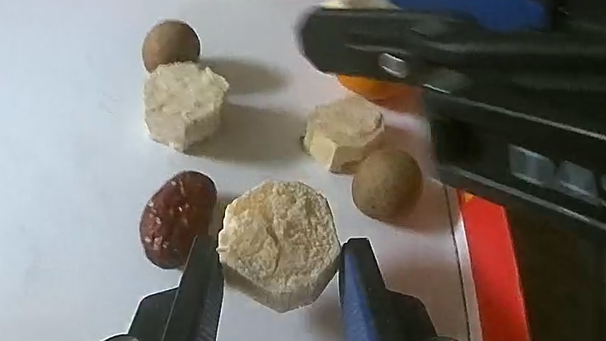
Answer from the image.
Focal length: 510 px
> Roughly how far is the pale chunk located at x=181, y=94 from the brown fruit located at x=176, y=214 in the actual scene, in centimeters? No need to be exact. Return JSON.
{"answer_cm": 4}
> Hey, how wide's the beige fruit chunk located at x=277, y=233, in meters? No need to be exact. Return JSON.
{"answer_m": 0.03}
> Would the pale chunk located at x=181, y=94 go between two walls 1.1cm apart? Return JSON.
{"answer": false}
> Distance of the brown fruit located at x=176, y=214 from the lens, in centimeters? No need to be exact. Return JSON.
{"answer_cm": 14}
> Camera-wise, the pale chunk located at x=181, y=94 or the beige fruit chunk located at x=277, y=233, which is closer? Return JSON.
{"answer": "beige fruit chunk"}
